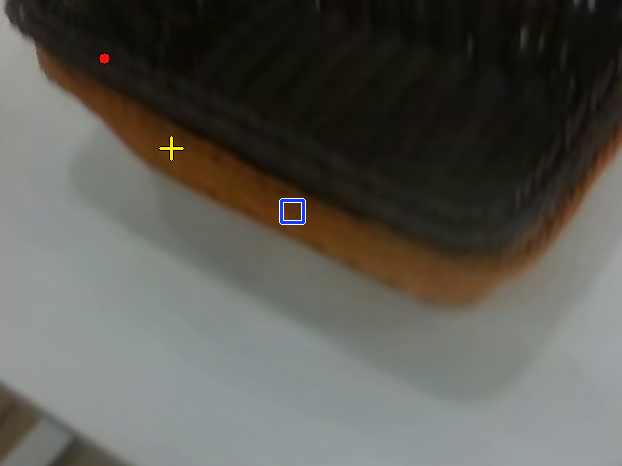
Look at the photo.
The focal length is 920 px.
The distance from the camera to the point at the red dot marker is 44.2 centimetres.
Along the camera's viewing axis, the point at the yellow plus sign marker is 47.3 centimetres out.
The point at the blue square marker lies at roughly 45.6 centimetres from the camera.
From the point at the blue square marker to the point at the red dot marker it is 11.5 centimetres.
